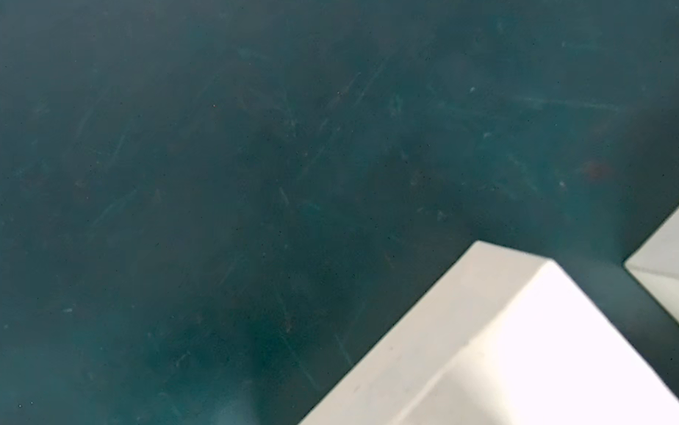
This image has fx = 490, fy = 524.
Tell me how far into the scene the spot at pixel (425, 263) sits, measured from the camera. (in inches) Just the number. 5.1
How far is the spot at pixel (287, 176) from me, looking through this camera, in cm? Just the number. 12.6
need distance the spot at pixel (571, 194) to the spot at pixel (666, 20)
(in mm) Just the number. 46
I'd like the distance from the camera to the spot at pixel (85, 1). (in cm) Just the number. 11.9
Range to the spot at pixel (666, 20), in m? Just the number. 0.135
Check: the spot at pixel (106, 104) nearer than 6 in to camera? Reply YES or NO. YES
